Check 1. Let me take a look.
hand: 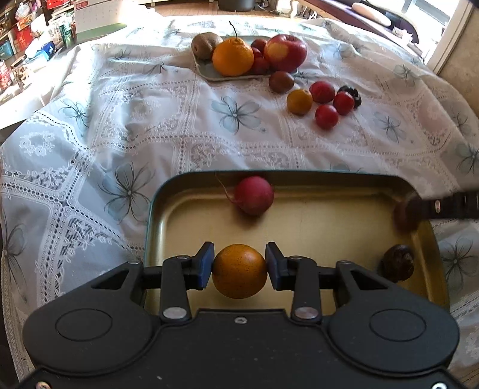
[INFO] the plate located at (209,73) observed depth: 13.2 in
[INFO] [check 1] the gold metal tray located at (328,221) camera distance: 8.9 in
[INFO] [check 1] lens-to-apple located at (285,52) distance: 12.4 in
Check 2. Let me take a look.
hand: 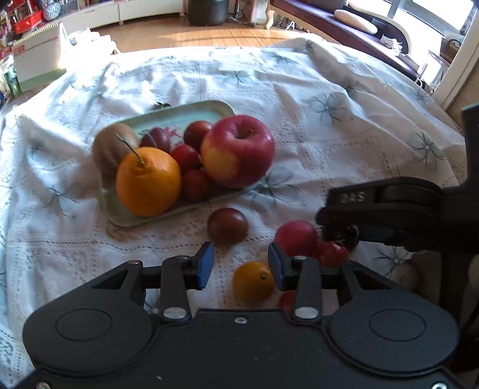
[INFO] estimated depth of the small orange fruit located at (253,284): 6.8 in
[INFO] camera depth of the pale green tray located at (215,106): 11.9 in
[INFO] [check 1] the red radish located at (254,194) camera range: 7.9 in
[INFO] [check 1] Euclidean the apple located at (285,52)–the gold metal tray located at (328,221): 11.0 in
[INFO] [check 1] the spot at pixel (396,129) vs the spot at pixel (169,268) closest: The spot at pixel (169,268)
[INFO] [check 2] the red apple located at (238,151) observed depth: 7.9 in
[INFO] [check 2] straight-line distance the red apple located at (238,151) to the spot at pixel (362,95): 13.7 in
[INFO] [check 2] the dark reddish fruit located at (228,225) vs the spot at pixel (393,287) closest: The spot at pixel (393,287)
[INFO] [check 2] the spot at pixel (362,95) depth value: 14.9 in
